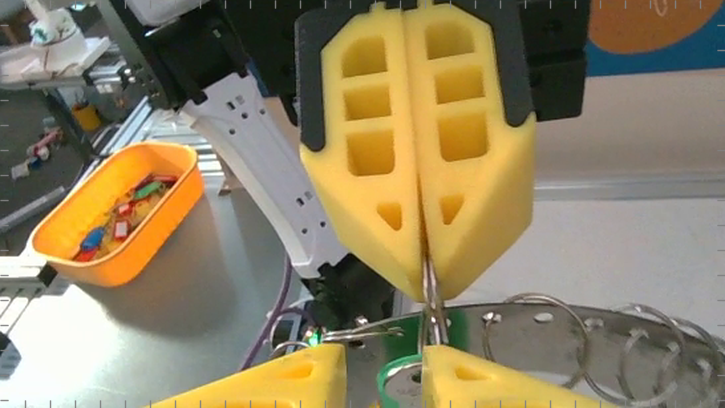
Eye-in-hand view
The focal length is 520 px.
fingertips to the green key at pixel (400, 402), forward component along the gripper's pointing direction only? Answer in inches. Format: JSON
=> {"result_in": 0.6}
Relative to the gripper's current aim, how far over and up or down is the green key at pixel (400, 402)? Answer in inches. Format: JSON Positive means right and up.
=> {"right_in": 0.2, "up_in": -1.0}
